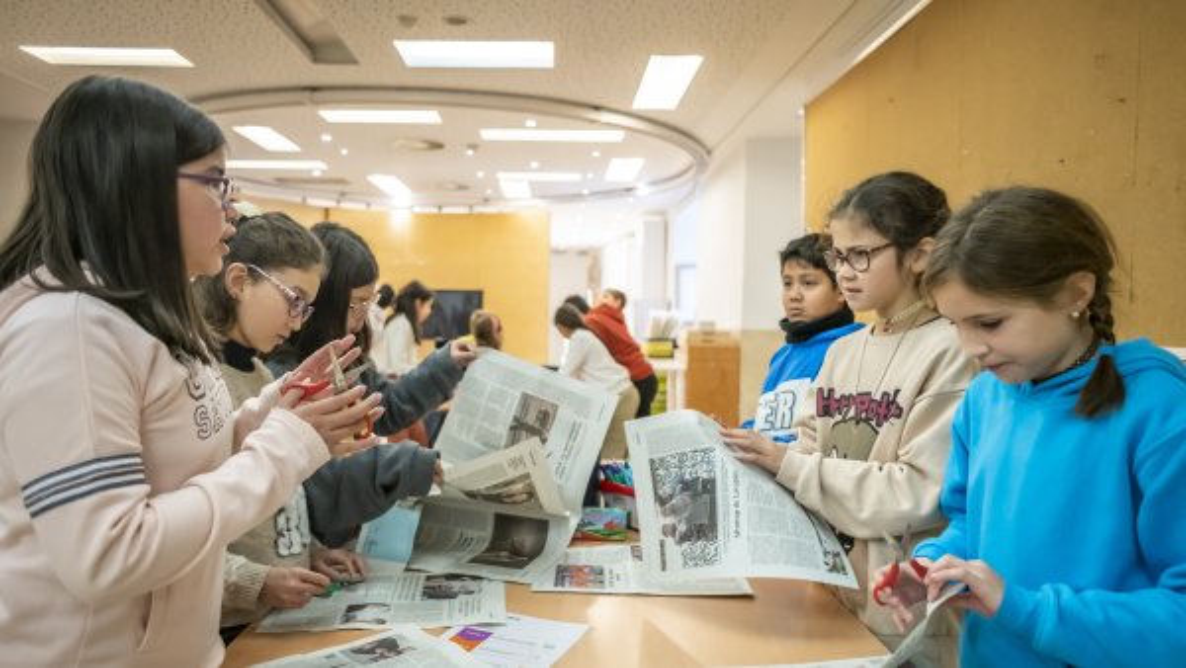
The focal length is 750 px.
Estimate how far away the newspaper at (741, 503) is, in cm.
119.6
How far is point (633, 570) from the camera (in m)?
1.345
